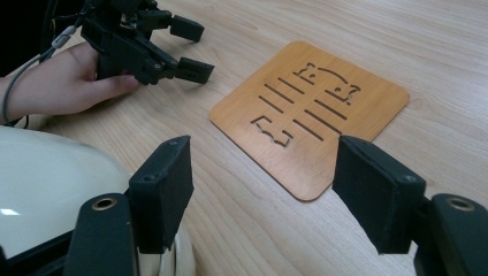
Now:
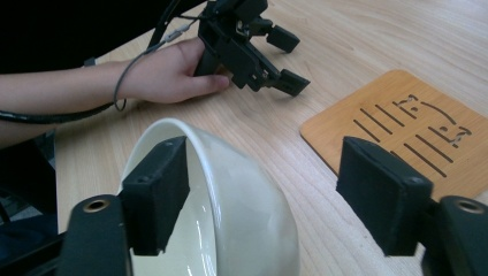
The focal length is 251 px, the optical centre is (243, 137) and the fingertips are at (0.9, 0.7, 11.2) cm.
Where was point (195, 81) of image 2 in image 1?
[96, 85]
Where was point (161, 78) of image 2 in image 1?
[56, 88]
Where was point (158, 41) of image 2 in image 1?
[47, 49]
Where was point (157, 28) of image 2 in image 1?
[43, 35]
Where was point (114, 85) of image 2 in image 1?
[1, 104]
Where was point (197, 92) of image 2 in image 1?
[101, 96]
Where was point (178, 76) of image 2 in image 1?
[75, 82]
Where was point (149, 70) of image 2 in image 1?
[40, 81]
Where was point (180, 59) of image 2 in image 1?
[73, 64]
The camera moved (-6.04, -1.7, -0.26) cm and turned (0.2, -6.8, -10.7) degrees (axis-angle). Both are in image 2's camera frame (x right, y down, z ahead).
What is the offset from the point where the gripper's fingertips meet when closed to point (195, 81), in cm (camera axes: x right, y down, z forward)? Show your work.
In image 1: (96, 85)
Lens distortion: small
With the camera's turn undone = (96, 85) rotated by (-0.2, 6.8, 10.7) degrees = (145, 67)
Shift in x = 145 - 195 = -50 px
Pixels from centre = 145 - 243 = -98 px
Depth = (focal length * move right - pixels from centre * move ahead) / shift = (251 * (-6.04) - (-98) * (-0.26)) / (-50) = (-1516.04 - 25.48) / (-50) = -1541.52 / (-50) = 30.8 cm
Right of the camera = (x - centre x) * depth / focal length = (195 - 243) * 30.8 / 251 = -5.9 cm
Down from the camera = (y - centre y) * depth / focal length = (81 - 137) * 30.8 / 251 = -6.9 cm
Offset = (right, down, depth) - fingertips = (-5.9, -6.9, 30.8) - (0.9, 0.7, 11.2) = (-6.8, -7.6, 19.6) cm
Between the fingers? no
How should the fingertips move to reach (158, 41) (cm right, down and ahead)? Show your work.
In image 1: (47, 49)
Lens distortion: small
With the camera's turn undone = (47, 49) rotated by (-0.2, 6.8, 10.7) degrees = (109, 27)
Shift in x = 109 - 158 = -49 px
Pixels from centre = 109 - 243 = -134 px
Depth = (focal length * move right - pixels from centre * move ahead) / shift = (251 * (-6.04) - (-134) * (-0.26)) / (-49) = (-1516.04 - 34.84) / (-49) = -1550.88 / (-49) = 31.7 cm
Right of the camera ~ -10.8 cm
Down from the camera ~ -12.2 cm
Offset = (right, down, depth) - fingertips = (-10.8, -12.2, 31.7) - (0.9, 0.7, 11.2) = (-11.7, -12.9, 20.5) cm
Between the fingers? no
